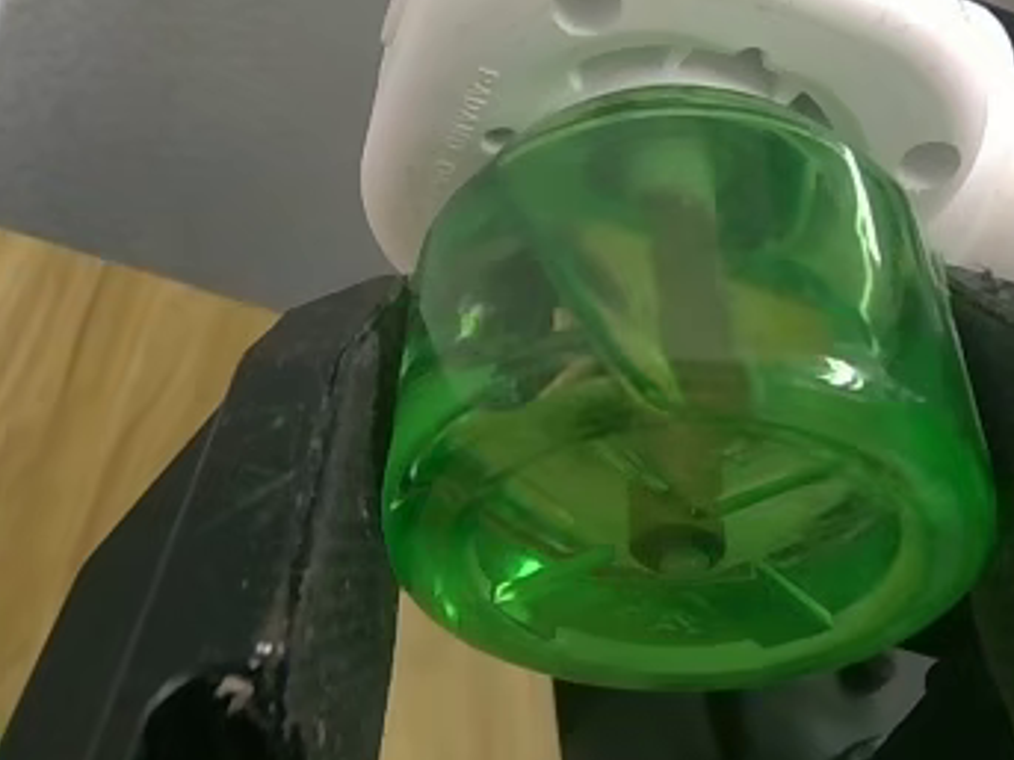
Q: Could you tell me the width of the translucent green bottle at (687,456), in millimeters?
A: About 39mm
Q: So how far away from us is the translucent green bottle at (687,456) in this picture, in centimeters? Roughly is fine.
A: About 8cm
